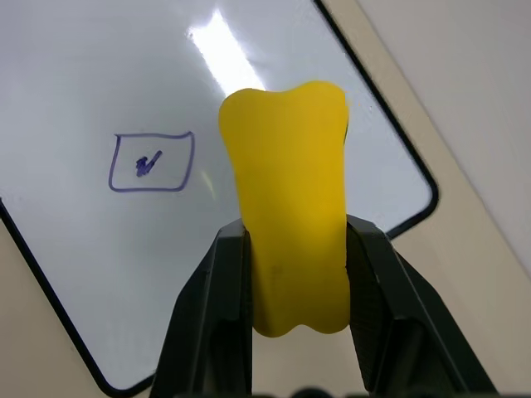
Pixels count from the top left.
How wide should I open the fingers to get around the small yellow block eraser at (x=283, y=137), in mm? About 27 millimetres, judging by the image.
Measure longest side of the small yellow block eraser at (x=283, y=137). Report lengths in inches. Roughly 2.3 inches at its longest.
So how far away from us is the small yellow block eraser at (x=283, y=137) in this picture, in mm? 82 millimetres.
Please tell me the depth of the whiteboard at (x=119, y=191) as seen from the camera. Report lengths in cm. The depth is 16.7 centimetres.
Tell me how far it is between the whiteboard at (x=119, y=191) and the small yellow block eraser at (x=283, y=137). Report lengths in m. Approximately 0.116 metres.
